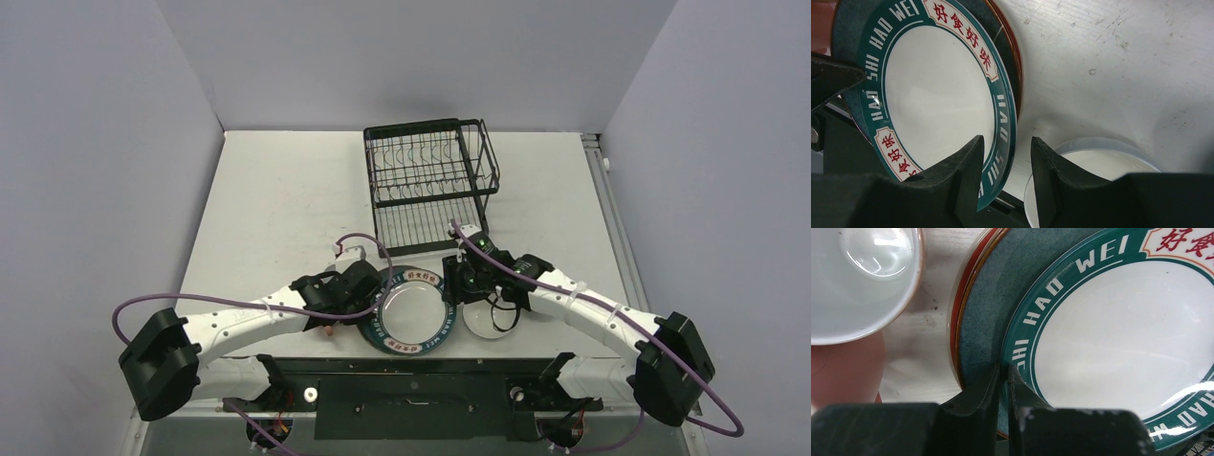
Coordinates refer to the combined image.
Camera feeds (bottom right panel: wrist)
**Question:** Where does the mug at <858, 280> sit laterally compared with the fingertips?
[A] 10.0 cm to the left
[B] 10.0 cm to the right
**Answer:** [A] 10.0 cm to the left

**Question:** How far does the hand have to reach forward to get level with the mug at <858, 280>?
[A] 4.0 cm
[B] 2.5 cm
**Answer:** [A] 4.0 cm

